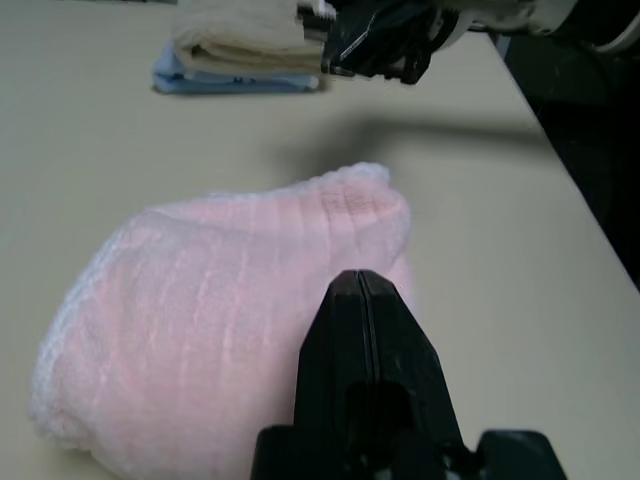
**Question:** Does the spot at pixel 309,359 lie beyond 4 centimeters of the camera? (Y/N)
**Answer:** Y

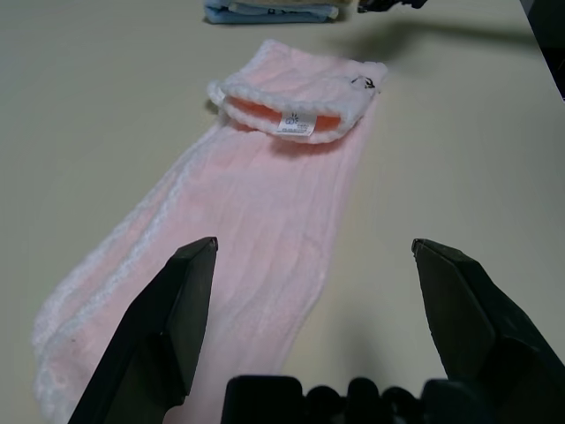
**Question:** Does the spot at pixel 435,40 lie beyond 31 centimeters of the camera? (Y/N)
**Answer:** Y

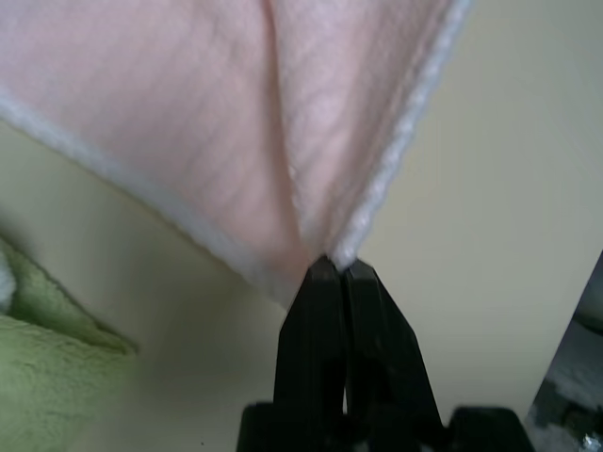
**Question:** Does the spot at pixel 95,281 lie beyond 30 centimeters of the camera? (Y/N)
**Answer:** N

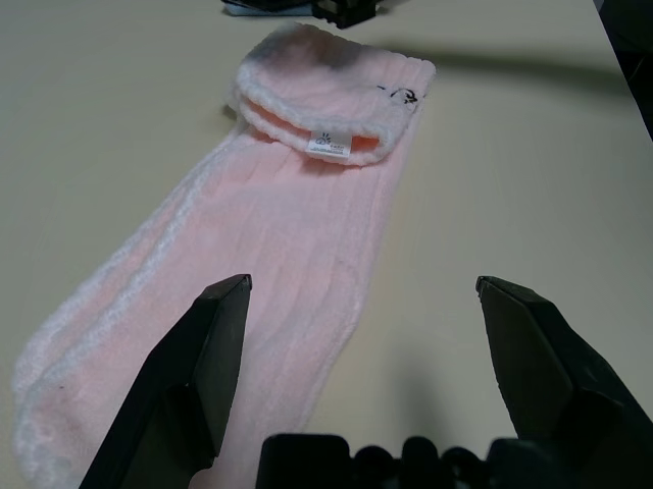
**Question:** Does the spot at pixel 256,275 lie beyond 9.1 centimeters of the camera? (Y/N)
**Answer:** Y

